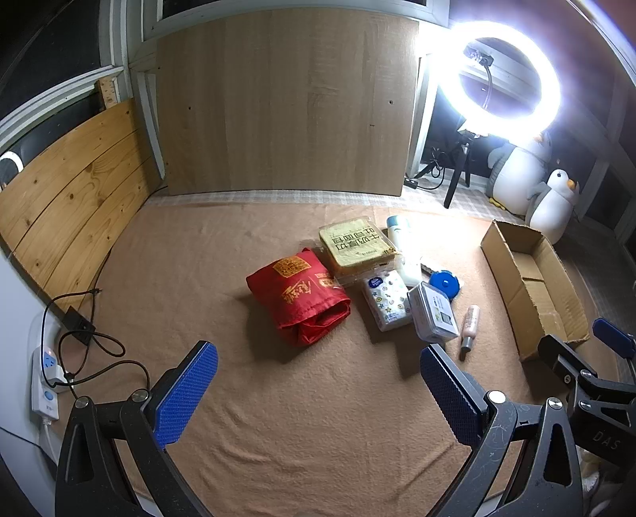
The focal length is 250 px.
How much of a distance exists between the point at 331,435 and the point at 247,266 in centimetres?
26.4

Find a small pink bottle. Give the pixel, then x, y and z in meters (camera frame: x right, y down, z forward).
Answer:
(469,324), at (0.206, 0.072, 0.285)

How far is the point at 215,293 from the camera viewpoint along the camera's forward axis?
0.331 meters

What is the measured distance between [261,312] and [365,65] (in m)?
0.474

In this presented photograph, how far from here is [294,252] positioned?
0.386 meters

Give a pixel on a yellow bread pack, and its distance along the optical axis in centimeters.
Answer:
[356, 245], 33.5 centimeters

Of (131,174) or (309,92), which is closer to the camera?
(309,92)

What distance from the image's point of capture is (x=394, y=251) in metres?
0.316

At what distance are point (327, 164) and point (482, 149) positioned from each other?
0.465 meters

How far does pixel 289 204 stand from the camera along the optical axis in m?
0.472

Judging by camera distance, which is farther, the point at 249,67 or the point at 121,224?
the point at 121,224

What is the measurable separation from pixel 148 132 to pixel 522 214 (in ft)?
3.387

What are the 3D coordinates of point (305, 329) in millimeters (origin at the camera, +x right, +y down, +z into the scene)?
(-15, 64, 268)

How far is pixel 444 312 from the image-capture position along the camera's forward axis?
0.277m

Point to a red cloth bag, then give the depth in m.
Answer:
[302,298], 0.278 m

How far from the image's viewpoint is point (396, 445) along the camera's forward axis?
0.207m

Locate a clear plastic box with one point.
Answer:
(433, 312)

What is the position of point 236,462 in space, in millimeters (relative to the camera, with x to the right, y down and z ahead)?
(-87, 201, 191)

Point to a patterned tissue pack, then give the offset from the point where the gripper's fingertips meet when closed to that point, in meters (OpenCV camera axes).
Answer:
(388, 298), offset (0.087, -0.001, 0.169)

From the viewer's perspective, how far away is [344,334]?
0.978 feet

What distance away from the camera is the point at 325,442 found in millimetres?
213

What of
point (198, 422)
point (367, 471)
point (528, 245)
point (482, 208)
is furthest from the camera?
point (482, 208)
